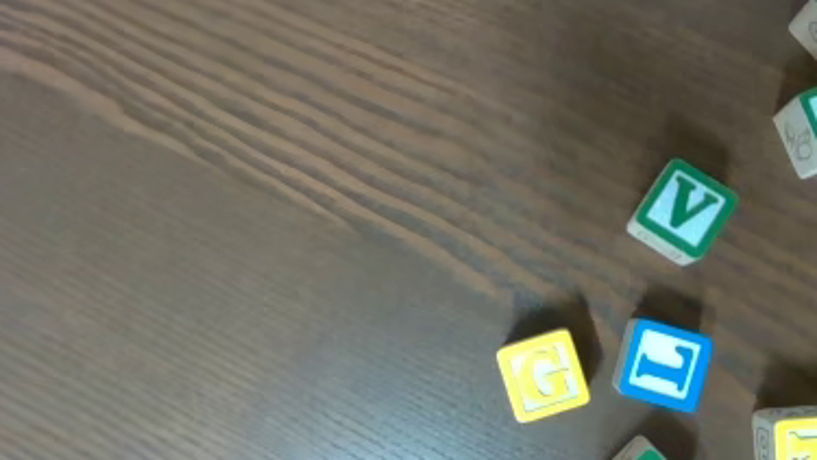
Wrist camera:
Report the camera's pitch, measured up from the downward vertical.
Around 13°

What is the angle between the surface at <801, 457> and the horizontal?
Around 1°

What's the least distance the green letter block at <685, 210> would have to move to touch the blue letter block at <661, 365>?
Around 2.5 centimetres

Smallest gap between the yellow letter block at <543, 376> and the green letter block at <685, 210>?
Around 4.8 centimetres

